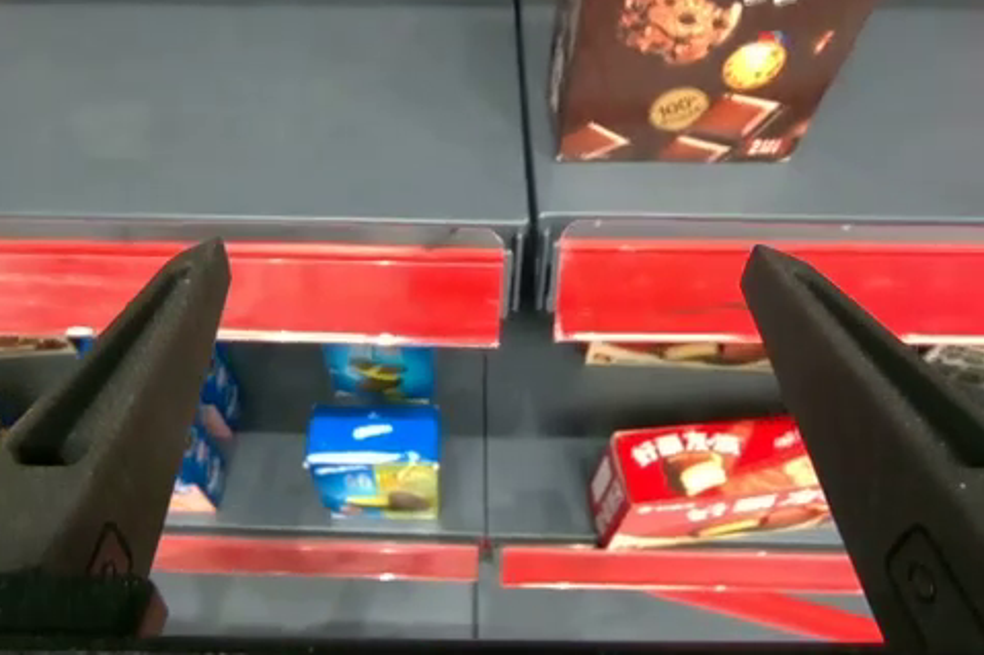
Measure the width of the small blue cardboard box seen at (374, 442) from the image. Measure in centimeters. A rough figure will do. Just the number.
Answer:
9
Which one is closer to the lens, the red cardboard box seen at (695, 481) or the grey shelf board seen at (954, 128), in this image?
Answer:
grey shelf board
